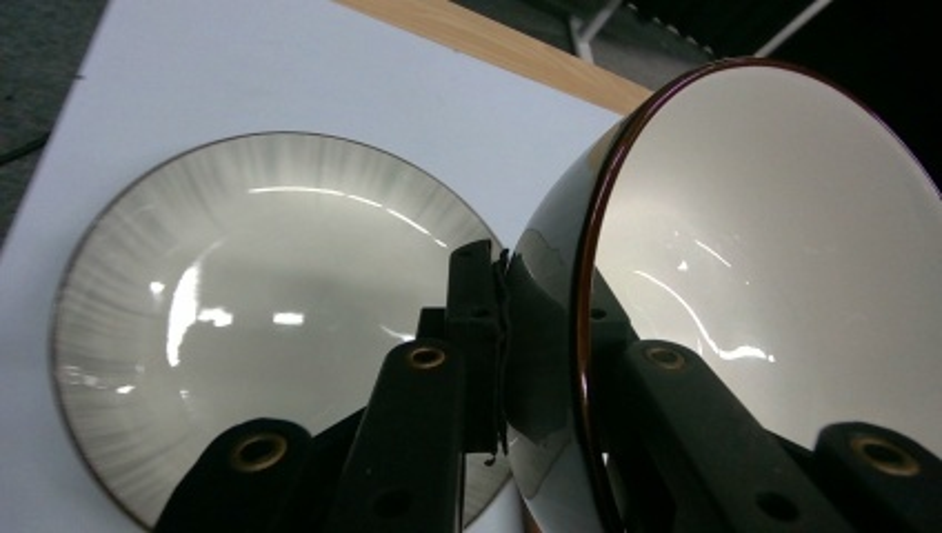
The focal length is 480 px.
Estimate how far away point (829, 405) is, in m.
0.16
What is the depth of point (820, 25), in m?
2.07
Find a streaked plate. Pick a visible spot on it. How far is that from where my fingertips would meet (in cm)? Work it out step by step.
Where the fingertips would meet: at (512, 298), depth ≈ 11.4 cm
Streaked plate: at (243, 300), depth ≈ 19.7 cm
Forward = object depth − fingertip depth = 19.7 − 11.4 = 8.3 cm
Right of the fingertips ≈ -10.3 cm
Down from the fingertips ≈ 0.6 cm
Distance = √(forward² + right² + down²) = √(8.3² + (-10.3)² + 0.6²) = 13.2 cm
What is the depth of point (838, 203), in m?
0.15
